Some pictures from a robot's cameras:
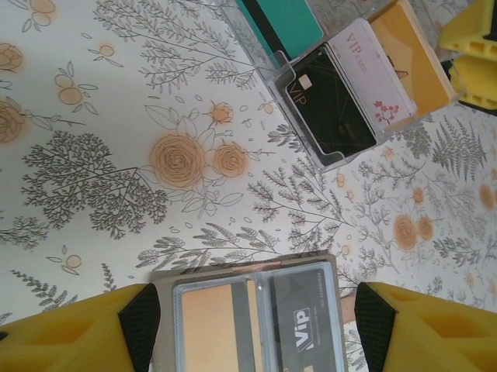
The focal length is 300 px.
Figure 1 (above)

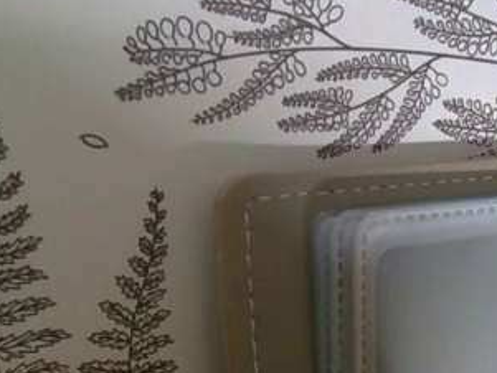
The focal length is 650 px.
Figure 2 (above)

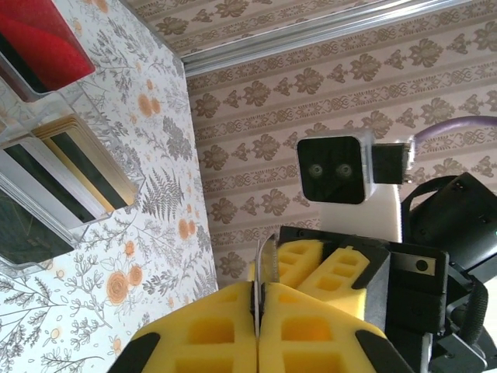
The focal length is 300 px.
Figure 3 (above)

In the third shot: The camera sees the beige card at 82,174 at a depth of 24.1 cm.
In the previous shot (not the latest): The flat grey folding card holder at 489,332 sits 9.4 cm from the camera.
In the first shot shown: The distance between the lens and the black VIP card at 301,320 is 23.3 cm.
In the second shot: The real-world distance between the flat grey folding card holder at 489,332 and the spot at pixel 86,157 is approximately 6.3 cm.
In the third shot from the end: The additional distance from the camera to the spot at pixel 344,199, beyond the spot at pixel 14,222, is 13.2 cm.
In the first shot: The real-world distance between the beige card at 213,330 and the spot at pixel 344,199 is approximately 17.2 cm.
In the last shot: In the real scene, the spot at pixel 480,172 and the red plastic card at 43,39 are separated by 78.0 cm, point to point.
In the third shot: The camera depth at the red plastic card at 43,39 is 20.3 cm.
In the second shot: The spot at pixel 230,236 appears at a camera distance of 8.6 cm.
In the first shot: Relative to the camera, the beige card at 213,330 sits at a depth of 19.6 cm.
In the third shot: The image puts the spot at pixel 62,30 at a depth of 20.6 cm.
